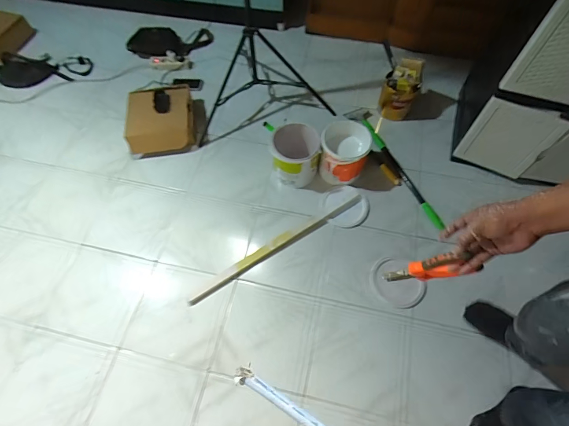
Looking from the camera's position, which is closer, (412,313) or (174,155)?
(412,313)

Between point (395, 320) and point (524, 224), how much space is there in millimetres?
714

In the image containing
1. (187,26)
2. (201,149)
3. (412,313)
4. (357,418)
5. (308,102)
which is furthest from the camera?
(187,26)

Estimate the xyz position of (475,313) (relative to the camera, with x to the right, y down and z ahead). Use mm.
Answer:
(648, 340, 1149)

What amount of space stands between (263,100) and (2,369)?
4.764ft

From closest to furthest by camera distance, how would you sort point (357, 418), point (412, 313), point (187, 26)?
point (357, 418) → point (412, 313) → point (187, 26)

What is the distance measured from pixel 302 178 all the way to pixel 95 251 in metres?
0.858

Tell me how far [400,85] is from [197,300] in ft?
4.134

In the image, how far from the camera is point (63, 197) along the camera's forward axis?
1.430 m

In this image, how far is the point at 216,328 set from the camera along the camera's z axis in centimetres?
112.6

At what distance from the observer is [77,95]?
172.7 centimetres

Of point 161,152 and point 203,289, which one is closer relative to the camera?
point 203,289

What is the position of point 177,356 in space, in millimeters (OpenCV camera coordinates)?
(-346, 466, 1098)

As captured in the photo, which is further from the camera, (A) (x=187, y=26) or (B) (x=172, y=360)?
(A) (x=187, y=26)

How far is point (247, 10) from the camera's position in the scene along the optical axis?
1.829 metres

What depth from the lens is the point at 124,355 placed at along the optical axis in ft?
3.649

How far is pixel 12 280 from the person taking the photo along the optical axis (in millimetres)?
1281

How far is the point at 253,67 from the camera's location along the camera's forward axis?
62.80 inches

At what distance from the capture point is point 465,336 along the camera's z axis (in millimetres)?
1132

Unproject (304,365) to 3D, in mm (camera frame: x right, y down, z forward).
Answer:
(64, 490, 1086)

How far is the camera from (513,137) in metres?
1.284

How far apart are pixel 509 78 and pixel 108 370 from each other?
1.608 metres

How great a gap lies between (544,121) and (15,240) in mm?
2039
